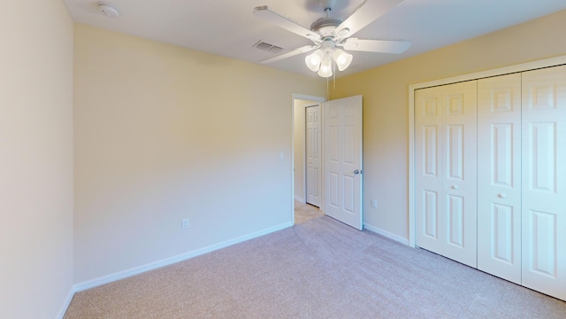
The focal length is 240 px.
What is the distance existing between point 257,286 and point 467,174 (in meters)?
2.41

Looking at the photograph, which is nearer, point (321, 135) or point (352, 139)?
point (352, 139)

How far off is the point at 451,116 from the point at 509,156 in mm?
637

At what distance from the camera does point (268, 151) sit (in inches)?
134

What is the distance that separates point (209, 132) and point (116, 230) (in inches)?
53.5

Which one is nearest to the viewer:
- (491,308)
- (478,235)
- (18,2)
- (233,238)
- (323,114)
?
(18,2)

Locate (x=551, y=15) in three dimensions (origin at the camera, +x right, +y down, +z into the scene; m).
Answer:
(2.17, -1.16, 1.93)

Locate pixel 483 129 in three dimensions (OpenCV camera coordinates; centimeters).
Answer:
(197, -29, 235)

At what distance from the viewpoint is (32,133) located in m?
1.36

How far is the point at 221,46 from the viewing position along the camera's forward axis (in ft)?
8.50

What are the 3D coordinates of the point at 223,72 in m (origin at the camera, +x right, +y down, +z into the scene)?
(-0.73, -1.07, 2.92)

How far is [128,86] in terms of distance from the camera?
91.1 inches

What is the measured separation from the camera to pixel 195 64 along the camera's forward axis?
2701 millimetres

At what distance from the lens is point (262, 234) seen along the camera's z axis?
3.34 m

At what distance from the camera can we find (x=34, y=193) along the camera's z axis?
54.8 inches

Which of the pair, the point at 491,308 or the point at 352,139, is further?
the point at 352,139

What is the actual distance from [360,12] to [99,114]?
2.32 metres

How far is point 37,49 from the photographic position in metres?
1.41

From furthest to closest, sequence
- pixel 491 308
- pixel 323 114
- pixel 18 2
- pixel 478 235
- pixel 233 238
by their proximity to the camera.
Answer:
pixel 323 114 > pixel 233 238 > pixel 478 235 > pixel 491 308 > pixel 18 2

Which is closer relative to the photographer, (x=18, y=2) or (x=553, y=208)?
(x=18, y=2)

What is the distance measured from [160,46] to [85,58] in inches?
26.1

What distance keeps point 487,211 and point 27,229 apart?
3601 mm

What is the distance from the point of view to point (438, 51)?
266 cm
